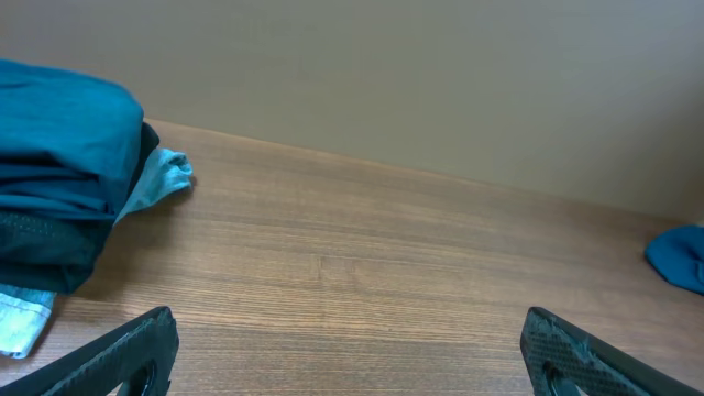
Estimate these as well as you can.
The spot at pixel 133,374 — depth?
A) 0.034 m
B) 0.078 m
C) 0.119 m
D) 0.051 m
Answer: B)
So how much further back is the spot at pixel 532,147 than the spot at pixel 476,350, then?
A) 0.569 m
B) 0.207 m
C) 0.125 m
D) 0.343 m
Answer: D)
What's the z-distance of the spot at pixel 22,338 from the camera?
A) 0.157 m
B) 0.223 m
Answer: B)
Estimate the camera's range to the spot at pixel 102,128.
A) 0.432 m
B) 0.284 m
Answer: B)
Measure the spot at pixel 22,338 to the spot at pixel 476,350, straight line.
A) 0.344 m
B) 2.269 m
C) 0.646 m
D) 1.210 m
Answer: A)
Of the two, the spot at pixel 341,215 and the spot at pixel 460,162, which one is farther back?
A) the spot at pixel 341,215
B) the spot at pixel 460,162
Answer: B)
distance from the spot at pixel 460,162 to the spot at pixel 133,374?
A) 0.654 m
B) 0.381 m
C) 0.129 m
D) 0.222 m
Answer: A)
